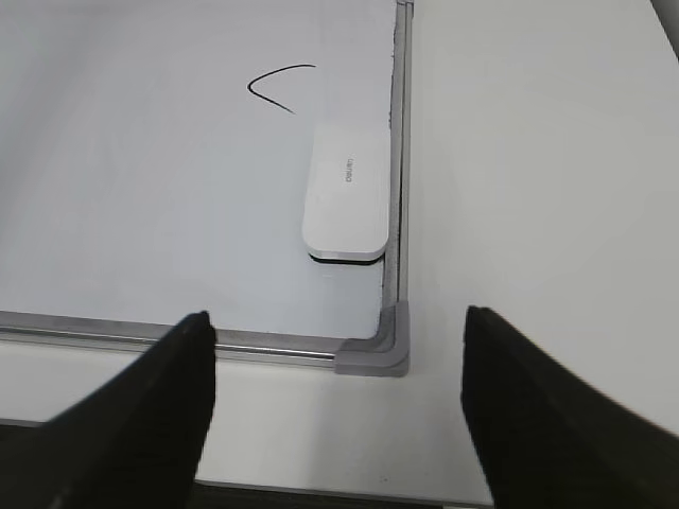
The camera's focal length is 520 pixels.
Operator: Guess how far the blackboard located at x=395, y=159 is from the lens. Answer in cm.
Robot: 43.7 cm
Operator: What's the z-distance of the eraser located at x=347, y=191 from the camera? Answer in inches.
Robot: 15.3 in
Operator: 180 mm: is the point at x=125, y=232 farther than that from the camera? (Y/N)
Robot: Y
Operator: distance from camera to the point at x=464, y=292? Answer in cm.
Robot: 37.5 cm
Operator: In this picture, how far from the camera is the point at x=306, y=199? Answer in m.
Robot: 0.387 m
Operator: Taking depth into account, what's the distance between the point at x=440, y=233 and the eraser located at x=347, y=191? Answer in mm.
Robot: 82 mm
